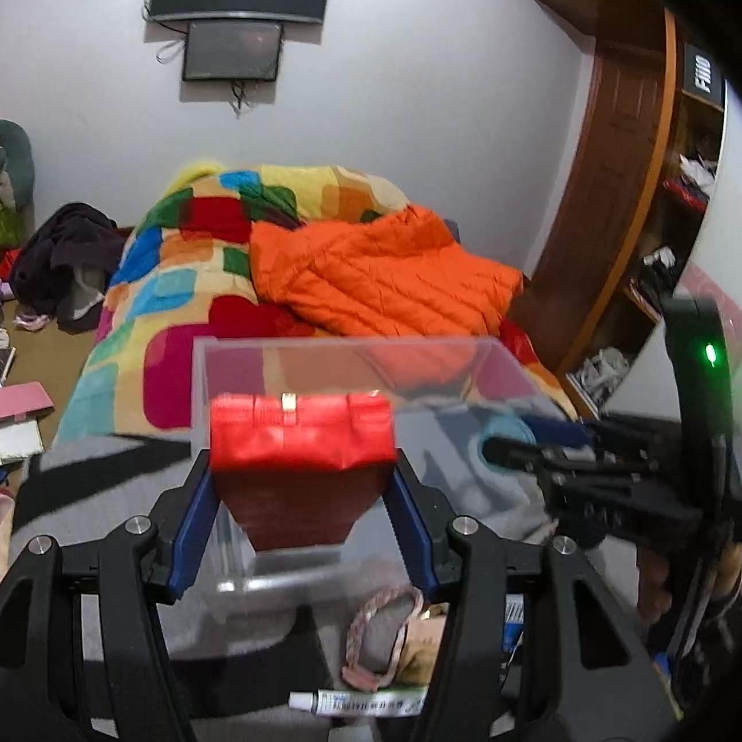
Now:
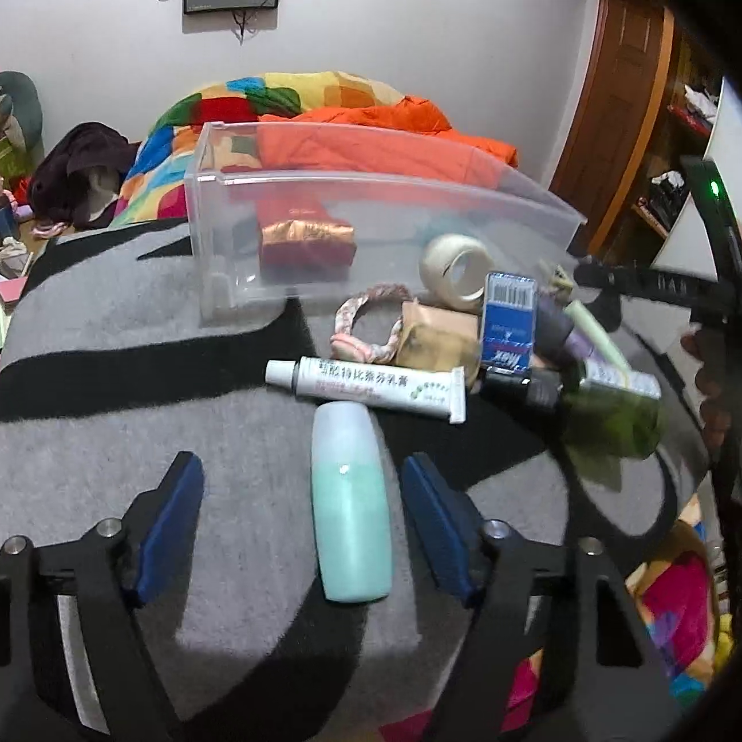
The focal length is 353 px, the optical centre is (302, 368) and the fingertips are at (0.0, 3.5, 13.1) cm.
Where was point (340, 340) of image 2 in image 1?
[351, 675]
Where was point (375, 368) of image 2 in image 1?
[379, 696]
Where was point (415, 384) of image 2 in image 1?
[410, 702]
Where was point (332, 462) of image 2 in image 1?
out of view
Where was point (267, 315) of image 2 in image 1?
[280, 627]
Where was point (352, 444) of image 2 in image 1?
out of view
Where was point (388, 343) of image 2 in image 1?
[391, 664]
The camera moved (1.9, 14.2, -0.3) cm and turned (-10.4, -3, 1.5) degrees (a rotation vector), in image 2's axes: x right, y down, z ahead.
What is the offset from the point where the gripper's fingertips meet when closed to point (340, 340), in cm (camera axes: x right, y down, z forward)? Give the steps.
In image 1: (351, 675)
Lens distortion: too large to triangulate
Depth ≈ 15.4 cm
Right of the camera = (x - centre x) × depth / focal length = (340 - 302) × 15.4 / 353 = 1.7 cm
Down from the camera = (y - centre y) × depth / focal length = (340 - 368) × 15.4 / 353 = -1.2 cm
From the fingertips = (right, down, depth) - fingertips = (1.7, -1.2, 15.4) - (0.0, 3.5, 13.1) = (1.7, -4.7, 2.3) cm
Is that point where the fingertips would close? no
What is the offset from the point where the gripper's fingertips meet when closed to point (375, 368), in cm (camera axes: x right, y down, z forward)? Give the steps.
In image 1: (379, 696)
Lens distortion: too large to triangulate
Depth ≈ 14.3 cm
Right of the camera = (x - centre x) × depth / focal length = (375 - 302) × 14.3 / 353 = 3.0 cm
Down from the camera = (y - centre y) × depth / focal length = (368 - 368) × 14.3 / 353 = 0.0 cm
From the fingertips = (right, down, depth) - fingertips = (3.0, 0.0, 14.3) - (0.0, 3.5, 13.1) = (3.0, -3.5, 1.2) cm
Is that point where the fingertips would close? no
